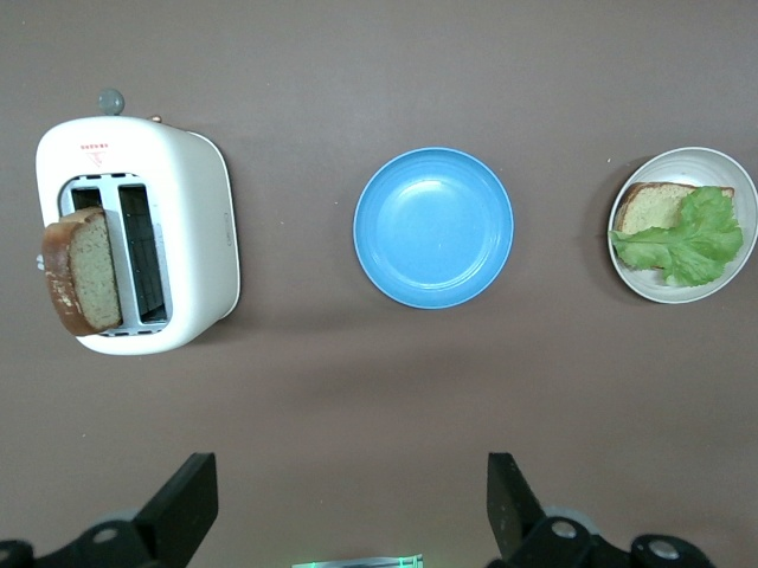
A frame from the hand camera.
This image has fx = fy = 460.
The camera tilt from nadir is 11°.
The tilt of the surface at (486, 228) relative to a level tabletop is 14°.
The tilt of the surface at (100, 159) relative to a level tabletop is 6°.
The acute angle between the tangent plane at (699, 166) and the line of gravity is 72°.
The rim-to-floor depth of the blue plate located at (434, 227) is 16 millimetres.
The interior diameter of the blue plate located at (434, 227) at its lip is 187 millimetres.
